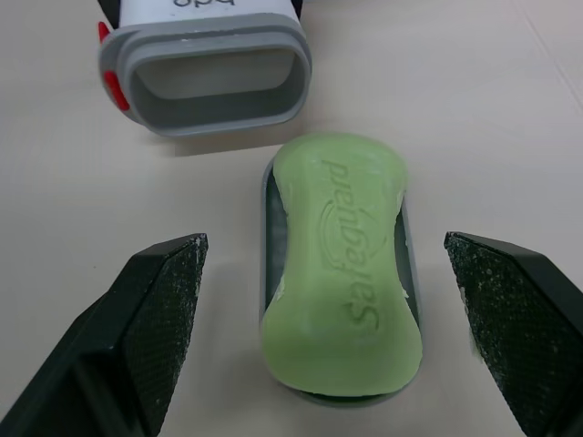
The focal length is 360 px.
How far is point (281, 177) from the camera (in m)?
0.124
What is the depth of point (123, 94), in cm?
11.5
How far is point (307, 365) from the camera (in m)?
0.093
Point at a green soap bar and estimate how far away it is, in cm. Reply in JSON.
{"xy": [342, 288], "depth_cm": 9.8}
